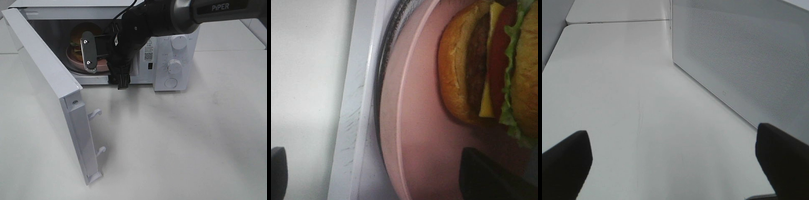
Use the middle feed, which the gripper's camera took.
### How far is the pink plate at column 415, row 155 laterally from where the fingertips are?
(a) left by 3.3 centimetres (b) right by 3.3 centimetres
b

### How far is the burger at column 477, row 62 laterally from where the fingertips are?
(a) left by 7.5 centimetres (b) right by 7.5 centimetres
b

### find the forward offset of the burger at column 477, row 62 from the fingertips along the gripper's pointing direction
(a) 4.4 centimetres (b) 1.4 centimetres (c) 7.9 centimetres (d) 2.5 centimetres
c

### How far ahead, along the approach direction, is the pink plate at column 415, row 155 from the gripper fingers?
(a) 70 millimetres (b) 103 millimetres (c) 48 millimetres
a

